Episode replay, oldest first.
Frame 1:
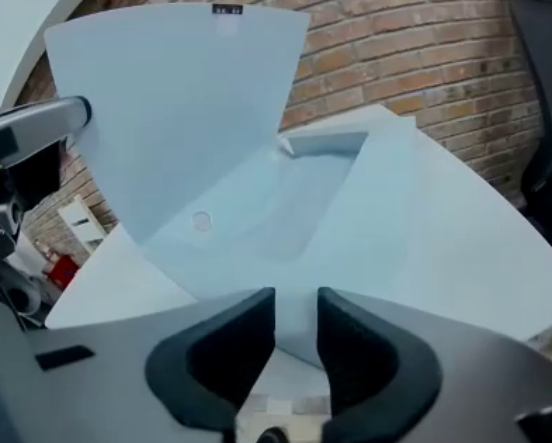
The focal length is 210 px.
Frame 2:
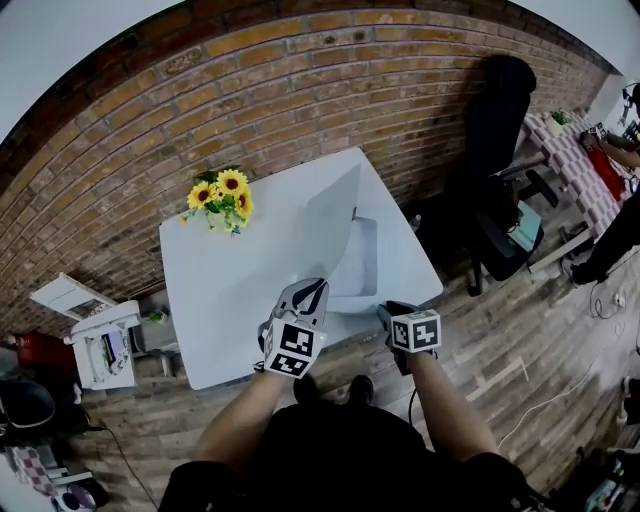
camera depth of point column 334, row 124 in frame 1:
493 millimeters.
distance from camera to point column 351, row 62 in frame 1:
438 millimeters.
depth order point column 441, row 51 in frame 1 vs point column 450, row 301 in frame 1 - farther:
Point column 441, row 51 in frame 1.
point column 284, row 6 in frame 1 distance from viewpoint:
366 millimeters.
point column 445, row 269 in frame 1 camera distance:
147 millimeters.
